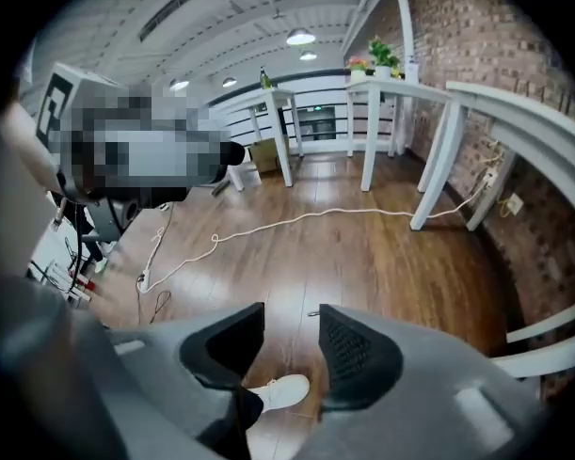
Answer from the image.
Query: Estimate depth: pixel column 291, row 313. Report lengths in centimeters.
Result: The estimated depth of pixel column 291, row 313 from the camera is 54 cm.
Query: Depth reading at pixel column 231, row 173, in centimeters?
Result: Pixel column 231, row 173 has a depth from the camera of 123 cm.
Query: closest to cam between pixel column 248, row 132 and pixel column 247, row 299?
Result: Of pixel column 248, row 132 and pixel column 247, row 299, nearest the camera position is pixel column 247, row 299.
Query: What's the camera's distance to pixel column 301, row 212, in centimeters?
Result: From where the picture was taken, pixel column 301, row 212 is about 94 cm away.
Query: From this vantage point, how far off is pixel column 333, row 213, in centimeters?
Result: The depth of pixel column 333, row 213 is 88 cm.
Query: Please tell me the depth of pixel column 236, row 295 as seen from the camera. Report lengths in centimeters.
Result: The camera is separated from pixel column 236, row 295 by 64 cm.
